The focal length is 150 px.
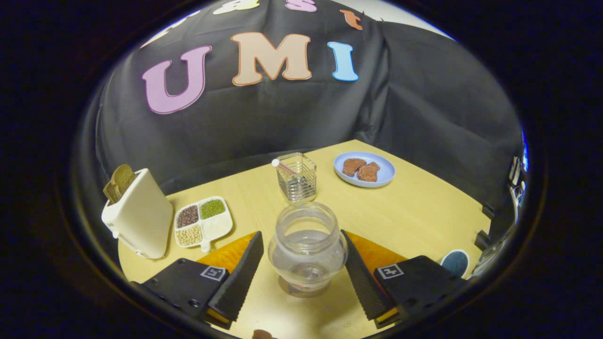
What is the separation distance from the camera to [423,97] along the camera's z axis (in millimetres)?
673

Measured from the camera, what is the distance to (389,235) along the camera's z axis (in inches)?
9.93

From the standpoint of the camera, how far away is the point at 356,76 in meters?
0.623

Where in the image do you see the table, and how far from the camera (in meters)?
(424,212), 0.286 meters

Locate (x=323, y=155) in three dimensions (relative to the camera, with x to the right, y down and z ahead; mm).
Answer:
(66, -87, 570)

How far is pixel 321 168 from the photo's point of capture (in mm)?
485

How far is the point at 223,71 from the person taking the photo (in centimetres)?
34.8

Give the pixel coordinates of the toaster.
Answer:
(139, 214)

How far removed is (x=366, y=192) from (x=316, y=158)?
23.8cm

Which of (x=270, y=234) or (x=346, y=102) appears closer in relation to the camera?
(x=270, y=234)

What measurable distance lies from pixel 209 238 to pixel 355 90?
2.957ft

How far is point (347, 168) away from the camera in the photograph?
44.6cm

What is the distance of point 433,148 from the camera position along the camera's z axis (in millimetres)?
752

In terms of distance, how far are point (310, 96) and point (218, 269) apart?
67.8cm

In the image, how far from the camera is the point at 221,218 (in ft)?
0.908

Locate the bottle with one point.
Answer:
[307, 247]

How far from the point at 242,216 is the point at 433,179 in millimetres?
593

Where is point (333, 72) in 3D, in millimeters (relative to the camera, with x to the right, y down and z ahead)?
(128, -551, 556)

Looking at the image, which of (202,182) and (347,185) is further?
(202,182)

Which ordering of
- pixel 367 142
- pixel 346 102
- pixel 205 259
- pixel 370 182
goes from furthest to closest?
1. pixel 367 142
2. pixel 346 102
3. pixel 370 182
4. pixel 205 259
